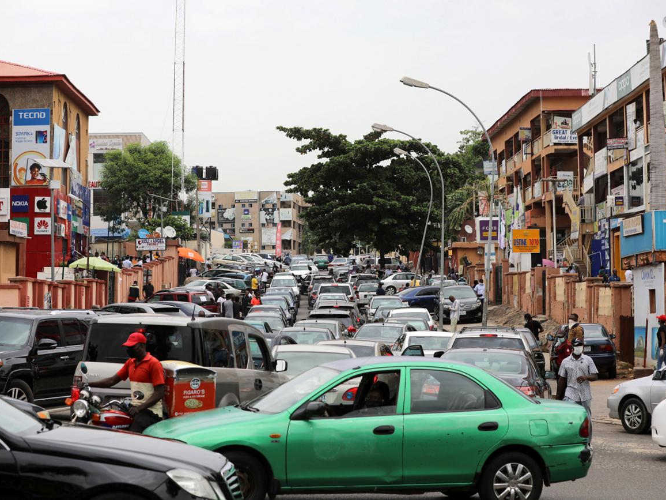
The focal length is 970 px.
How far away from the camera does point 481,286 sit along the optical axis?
160 feet

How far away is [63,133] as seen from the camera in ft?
176

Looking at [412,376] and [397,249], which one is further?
[397,249]

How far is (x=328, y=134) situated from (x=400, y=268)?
51.7 ft

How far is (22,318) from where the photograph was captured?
1615 cm

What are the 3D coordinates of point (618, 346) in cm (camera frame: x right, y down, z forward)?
(895, 303, 3050)

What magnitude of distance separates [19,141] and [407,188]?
24980 millimetres

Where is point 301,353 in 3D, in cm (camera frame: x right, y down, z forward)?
(-52, 170, 1595)

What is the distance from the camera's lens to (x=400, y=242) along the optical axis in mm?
63038

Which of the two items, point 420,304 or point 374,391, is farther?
point 420,304

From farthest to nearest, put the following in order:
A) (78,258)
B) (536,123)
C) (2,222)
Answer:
(536,123) > (78,258) > (2,222)

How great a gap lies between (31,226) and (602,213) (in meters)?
29.2

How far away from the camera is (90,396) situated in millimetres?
9964

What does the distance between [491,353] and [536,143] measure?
50947mm

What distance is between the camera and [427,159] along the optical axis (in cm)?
6333

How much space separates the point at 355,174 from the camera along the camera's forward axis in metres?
63.5

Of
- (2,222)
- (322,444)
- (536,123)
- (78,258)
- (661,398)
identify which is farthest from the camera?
(536,123)

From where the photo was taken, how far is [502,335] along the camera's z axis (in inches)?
741

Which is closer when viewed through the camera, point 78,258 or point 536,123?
point 78,258

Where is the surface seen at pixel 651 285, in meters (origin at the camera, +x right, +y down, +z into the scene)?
(8.80, 0.97, 26.90)

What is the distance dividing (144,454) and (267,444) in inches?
105

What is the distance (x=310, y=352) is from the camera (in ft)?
52.3

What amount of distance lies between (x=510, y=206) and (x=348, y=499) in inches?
2286
